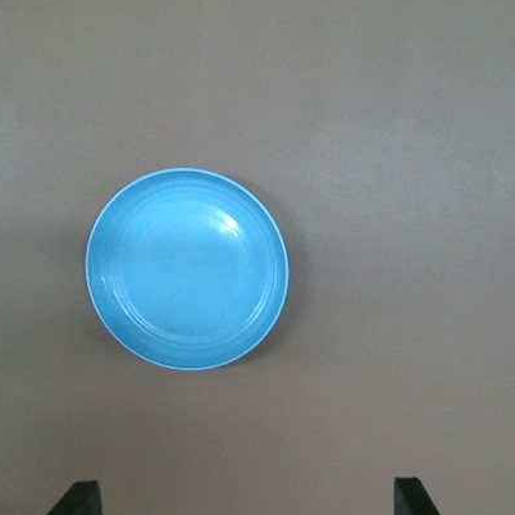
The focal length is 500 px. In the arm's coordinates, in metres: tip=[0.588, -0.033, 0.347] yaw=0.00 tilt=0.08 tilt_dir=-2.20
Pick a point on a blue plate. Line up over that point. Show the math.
Blue plate: at (186, 255)
Going straight down, the gripper lands at: (283, 306)
Offset right in the image ≈ -0.098 m
Offset up in the image ≈ 0.049 m
Image right, in the arm's axes = (cos(yaw), sin(yaw)) = (cos(0.00), sin(0.00)) = (1.000, 0.000)
Image up, in the arm's axes = (-sin(yaw), cos(yaw)) = (0.000, 1.000)
Move = offset right × image right + offset up × image up = -0.098 × (1.000, 0.000) + 0.049 × (0.000, 1.000) = (-0.098, 0.049) m
Goal = tip + move = (0.588, -0.033) + (-0.098, 0.049) = (0.490, 0.016) m
Distance to move = √((-0.098)² + 0.049²) = 0.110 m
Already lined up (within 0.02 m)? 0.110 ≥ 0.02, so no
